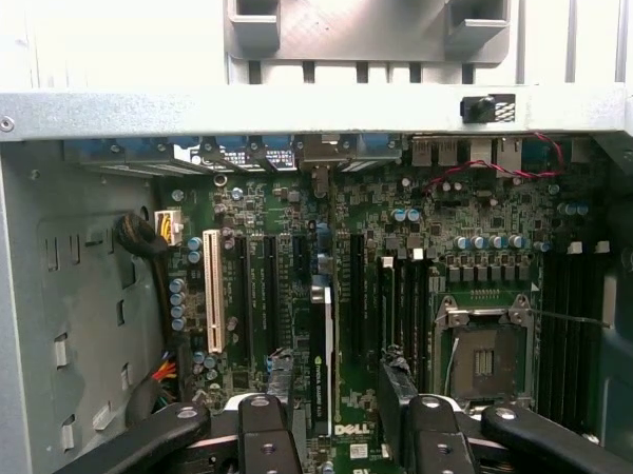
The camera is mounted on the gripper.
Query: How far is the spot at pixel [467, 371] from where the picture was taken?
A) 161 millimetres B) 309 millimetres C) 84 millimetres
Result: B) 309 millimetres
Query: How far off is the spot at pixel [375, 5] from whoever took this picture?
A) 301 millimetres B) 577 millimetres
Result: A) 301 millimetres
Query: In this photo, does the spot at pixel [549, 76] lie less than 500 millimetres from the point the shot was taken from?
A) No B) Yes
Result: B) Yes
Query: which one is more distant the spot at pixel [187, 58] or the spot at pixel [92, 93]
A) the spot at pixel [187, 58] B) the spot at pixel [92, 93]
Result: A) the spot at pixel [187, 58]
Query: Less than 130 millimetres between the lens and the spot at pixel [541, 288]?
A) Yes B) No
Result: B) No
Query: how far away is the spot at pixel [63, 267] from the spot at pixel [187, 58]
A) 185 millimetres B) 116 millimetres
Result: A) 185 millimetres
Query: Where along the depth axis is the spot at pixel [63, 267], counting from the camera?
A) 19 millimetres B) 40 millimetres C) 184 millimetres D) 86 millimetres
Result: C) 184 millimetres
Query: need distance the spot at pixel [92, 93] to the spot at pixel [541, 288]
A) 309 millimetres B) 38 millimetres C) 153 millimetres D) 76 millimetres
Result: A) 309 millimetres
